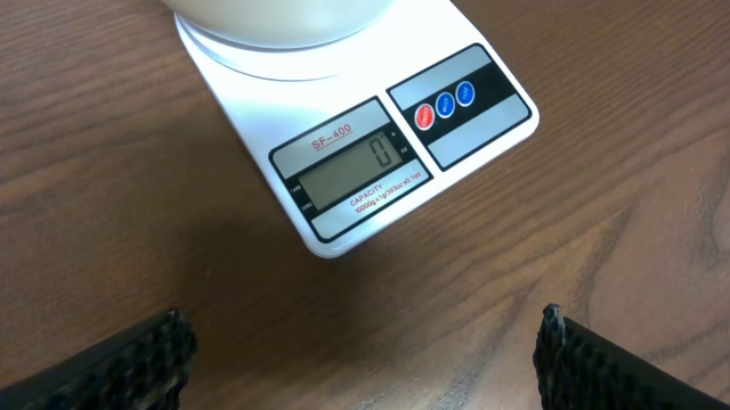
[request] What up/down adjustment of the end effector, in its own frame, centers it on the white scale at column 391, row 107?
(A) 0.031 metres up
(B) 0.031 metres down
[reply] (A)
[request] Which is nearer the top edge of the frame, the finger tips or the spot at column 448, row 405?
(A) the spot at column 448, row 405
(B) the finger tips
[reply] (B)
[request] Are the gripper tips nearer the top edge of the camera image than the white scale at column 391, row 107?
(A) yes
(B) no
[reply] (B)
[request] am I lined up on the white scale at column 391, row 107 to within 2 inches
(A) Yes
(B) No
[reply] (A)
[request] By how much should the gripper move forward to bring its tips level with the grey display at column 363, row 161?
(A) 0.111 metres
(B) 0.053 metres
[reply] (A)
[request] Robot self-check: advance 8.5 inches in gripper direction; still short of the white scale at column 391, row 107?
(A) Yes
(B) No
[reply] (B)
